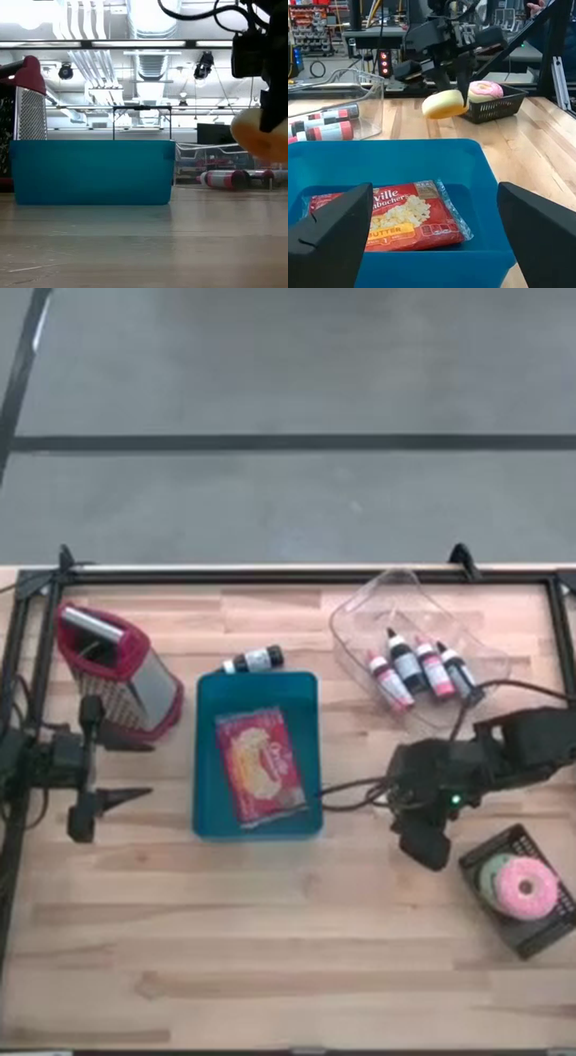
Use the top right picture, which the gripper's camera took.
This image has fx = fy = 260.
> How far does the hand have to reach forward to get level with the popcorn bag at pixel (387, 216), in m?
Roughly 0.146 m.
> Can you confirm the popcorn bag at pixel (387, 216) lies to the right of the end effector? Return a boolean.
false
